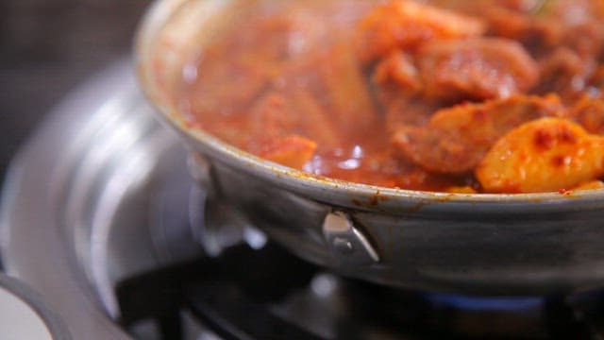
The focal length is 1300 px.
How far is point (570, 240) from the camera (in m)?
0.43
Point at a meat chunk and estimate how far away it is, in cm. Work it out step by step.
Location: (469, 131)
Endpoints: (401, 154), (558, 99)
Span in pixels = √((558 − 401)² + (154 − 99)²) = 166 px
Physical span ≈ 6.0 cm
Depth = focal length × physical span ÷ span in pixels = 1300 × 6.0 ÷ 166 = 47.0 cm
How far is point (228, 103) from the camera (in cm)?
53.0
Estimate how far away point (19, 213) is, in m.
0.54
